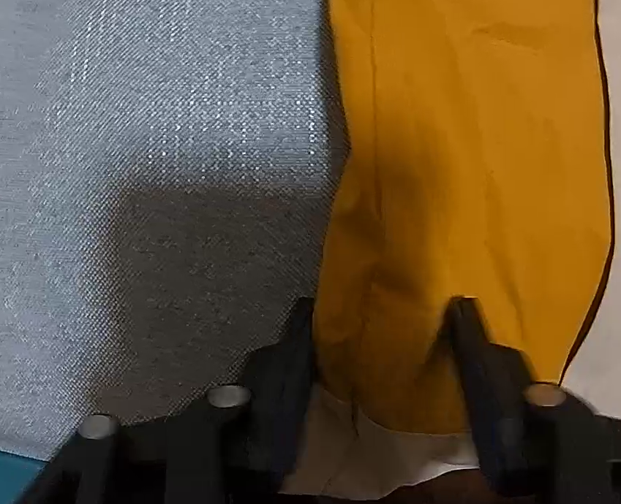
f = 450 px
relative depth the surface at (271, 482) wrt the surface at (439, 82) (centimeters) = -3
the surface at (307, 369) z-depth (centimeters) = 9
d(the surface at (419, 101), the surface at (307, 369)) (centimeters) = 7
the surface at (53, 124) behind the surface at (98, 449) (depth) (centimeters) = 5
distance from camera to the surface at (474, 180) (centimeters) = 11
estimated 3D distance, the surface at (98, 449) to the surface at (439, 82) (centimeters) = 11
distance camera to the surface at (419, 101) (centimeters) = 10
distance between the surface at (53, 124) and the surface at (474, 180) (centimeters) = 12
